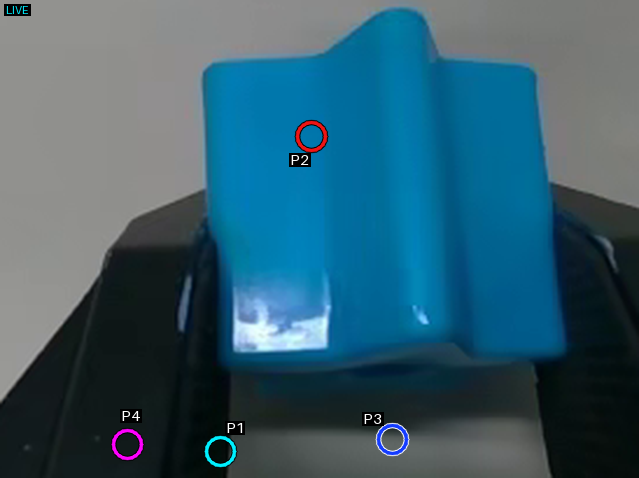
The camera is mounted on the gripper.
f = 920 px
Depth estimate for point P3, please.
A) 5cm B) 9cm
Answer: B
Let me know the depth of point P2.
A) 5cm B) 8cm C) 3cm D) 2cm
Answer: B
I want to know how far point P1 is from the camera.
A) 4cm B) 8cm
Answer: B
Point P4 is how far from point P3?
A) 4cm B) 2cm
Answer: A
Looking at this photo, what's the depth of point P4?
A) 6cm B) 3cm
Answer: A
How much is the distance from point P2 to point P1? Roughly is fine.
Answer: 3cm
